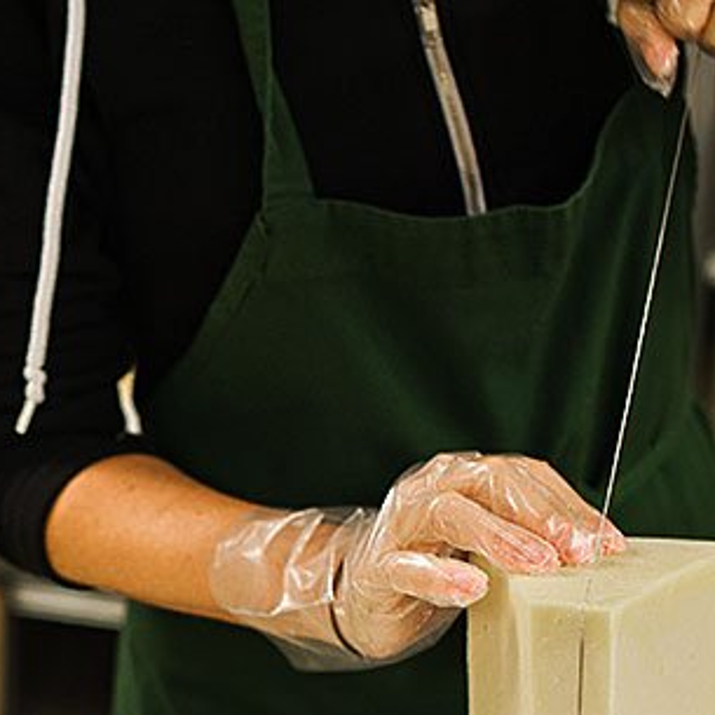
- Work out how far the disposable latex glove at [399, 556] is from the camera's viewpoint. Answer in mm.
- 1626mm.
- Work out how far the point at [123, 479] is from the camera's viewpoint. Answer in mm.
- 1940mm.
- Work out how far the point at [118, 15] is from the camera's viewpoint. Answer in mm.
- 1887mm.
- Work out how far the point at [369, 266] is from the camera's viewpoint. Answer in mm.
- 1917mm.
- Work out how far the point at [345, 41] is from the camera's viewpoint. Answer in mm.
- 1883mm.
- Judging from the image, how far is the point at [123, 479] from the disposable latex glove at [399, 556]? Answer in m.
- About 0.337m.
